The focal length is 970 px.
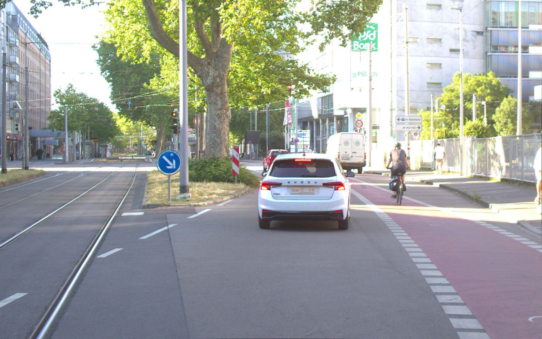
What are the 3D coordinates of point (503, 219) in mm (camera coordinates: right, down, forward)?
(5380, 1227, 22216)

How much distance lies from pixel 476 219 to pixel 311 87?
27.7 m

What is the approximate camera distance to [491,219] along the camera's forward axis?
73.3 ft

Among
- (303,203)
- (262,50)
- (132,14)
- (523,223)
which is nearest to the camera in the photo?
(303,203)

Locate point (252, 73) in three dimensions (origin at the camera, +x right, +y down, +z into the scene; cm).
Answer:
(-76, -414, 4377)

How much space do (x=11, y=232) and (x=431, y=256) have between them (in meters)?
8.03

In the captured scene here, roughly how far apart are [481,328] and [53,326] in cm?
378

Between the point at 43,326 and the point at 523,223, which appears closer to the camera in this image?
the point at 43,326

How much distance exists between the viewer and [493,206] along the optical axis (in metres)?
27.7

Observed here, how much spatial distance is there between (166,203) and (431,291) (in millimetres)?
14761

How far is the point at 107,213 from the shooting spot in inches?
909

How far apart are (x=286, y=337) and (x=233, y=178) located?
28425mm

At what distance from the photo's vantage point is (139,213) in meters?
23.0

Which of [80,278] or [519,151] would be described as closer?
[80,278]

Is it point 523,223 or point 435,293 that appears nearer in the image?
point 435,293

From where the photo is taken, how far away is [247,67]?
43992 mm

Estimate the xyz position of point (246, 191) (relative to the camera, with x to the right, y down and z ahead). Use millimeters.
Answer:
(-738, 814, 31269)

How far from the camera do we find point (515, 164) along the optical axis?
135 feet

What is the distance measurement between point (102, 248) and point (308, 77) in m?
33.8

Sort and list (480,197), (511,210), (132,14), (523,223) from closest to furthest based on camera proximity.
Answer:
(523,223) < (511,210) < (480,197) < (132,14)

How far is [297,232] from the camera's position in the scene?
58.3 ft

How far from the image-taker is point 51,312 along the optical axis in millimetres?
9105

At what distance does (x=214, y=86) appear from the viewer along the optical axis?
124 feet
